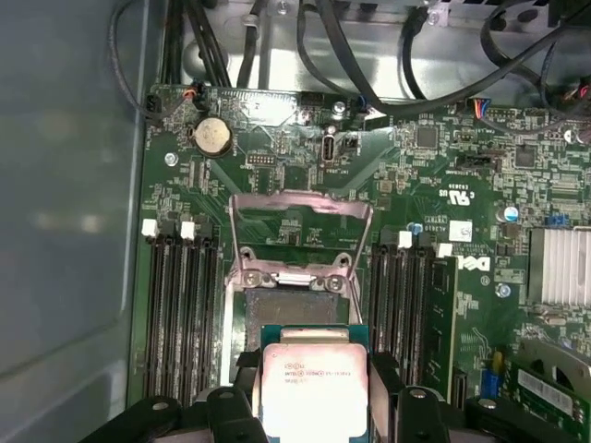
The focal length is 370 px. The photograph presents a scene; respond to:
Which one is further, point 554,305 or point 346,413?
point 554,305

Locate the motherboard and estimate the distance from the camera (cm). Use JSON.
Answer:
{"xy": [434, 185], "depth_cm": 21.2}

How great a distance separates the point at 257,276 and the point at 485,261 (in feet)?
0.434

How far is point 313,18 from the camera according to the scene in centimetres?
22.7

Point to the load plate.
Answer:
(303, 200)

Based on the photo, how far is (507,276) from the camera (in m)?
0.211

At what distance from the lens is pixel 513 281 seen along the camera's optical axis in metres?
0.211

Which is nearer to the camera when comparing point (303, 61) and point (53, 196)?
point (53, 196)

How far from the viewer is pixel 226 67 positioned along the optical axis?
0.230 metres

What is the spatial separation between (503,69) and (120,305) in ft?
0.812

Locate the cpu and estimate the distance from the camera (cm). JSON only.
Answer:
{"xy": [313, 389], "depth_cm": 14.1}

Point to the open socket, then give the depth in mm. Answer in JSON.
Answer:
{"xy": [291, 309], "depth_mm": 205}

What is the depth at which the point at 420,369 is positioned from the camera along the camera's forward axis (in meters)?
0.207

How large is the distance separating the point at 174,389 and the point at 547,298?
21.5cm

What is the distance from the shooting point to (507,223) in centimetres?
21.0

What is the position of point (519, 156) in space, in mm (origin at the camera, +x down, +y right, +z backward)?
(-41, 132, -212)

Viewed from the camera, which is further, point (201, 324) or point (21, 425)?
point (201, 324)

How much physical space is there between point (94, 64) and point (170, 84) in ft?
0.187

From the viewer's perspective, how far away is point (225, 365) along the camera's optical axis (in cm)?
20.9

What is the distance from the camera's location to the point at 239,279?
8.18 inches

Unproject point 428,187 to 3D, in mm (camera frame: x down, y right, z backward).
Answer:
(-22, 77, -212)
